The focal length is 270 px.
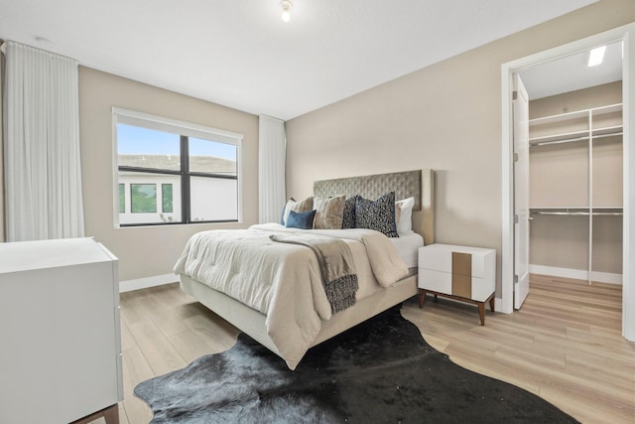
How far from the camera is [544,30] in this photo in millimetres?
2348

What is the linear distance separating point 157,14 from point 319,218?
7.62 ft

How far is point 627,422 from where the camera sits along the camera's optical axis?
1254mm

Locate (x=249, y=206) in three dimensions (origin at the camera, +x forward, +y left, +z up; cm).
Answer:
(454, 115, 10)

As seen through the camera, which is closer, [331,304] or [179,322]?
[331,304]

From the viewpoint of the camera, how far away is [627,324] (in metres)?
1.99

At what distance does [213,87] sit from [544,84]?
4.34 m

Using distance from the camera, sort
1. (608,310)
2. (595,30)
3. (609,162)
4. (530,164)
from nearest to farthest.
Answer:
(595,30) < (608,310) < (609,162) < (530,164)

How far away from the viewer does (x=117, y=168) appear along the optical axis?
3.27m

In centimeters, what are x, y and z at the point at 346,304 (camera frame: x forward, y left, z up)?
(186, -20, -64)

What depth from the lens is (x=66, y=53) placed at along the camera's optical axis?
9.07 feet

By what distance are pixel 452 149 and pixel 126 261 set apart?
13.2 feet

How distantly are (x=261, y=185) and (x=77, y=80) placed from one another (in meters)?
2.55

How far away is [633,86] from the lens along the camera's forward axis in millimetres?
1964

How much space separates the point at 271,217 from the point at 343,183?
158 centimetres

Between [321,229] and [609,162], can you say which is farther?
[609,162]

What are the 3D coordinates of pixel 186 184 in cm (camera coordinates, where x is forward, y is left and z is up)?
(390, 191, 40)

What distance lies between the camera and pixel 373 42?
102 inches

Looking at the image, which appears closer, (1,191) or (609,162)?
(1,191)

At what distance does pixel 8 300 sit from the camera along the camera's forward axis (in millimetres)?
896

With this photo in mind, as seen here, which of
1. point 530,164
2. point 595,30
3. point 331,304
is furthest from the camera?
point 530,164

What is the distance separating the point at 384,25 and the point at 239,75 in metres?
1.77

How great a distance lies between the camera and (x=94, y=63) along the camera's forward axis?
294 cm
